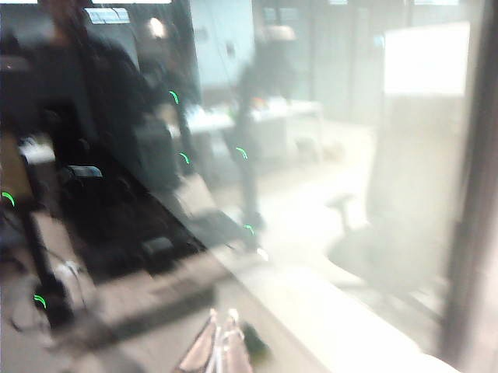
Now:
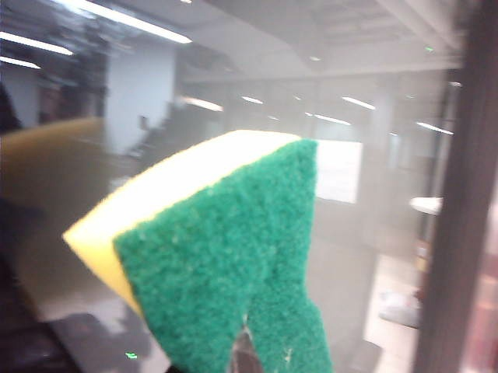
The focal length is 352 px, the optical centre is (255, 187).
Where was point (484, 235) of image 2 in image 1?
out of view
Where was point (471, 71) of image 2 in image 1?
out of view
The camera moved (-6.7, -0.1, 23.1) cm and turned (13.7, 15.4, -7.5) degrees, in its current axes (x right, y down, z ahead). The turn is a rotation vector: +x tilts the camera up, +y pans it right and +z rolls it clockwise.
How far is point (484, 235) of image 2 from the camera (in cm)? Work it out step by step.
Match in image 1: out of view, so can't triangulate
Depth by eye: about 56.2 cm
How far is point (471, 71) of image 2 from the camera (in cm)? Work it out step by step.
Match in image 1: out of view, so can't triangulate
Depth by eye: about 54.1 cm
